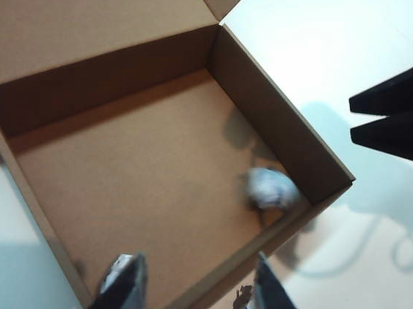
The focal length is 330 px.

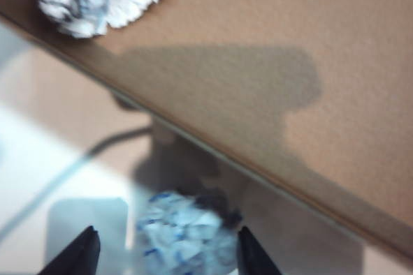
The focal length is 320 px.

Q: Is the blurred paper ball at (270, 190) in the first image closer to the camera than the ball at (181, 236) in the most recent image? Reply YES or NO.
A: NO.
